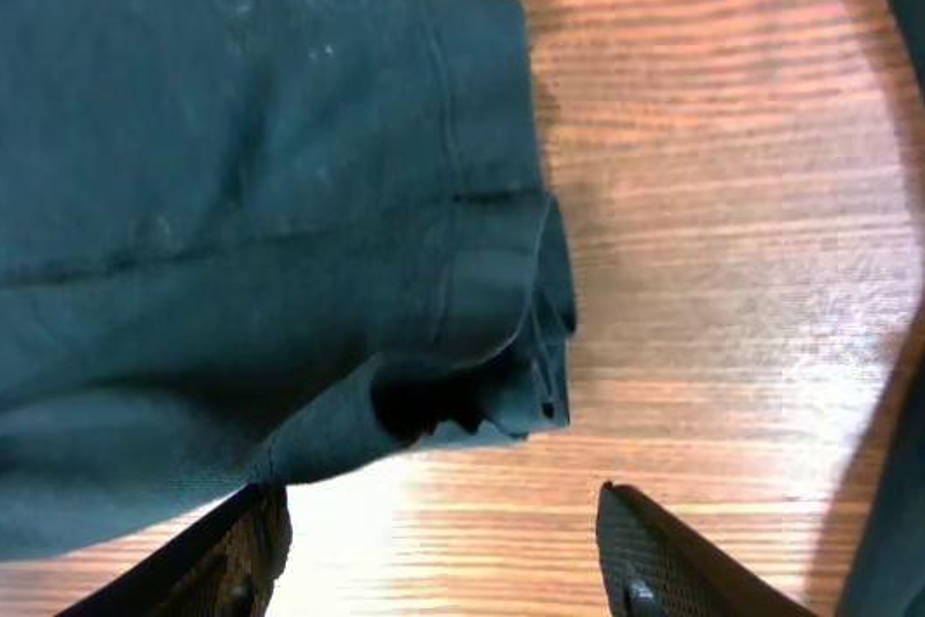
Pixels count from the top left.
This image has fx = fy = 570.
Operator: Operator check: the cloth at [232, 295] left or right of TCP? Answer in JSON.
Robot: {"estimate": "left"}
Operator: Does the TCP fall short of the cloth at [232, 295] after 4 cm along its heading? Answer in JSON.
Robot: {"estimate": true}
